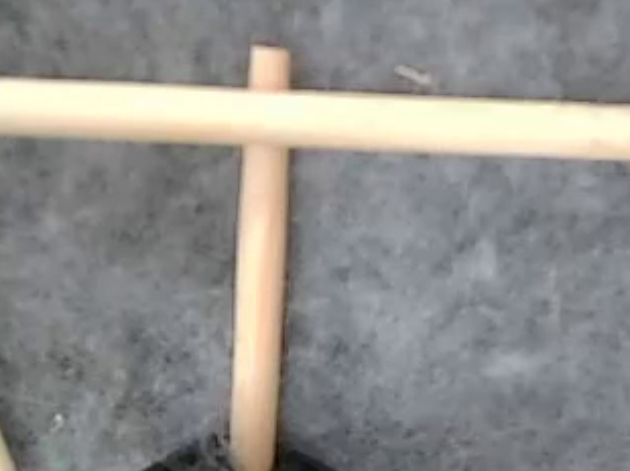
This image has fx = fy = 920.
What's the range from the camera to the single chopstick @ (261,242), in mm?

Approximately 114 mm

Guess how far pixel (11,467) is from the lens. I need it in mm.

Approximately 122 mm

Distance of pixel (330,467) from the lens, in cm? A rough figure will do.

Approximately 12 cm

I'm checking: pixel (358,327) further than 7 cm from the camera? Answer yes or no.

Yes

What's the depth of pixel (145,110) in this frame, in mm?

Approximately 107 mm

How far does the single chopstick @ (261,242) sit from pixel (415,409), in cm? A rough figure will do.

Approximately 3 cm

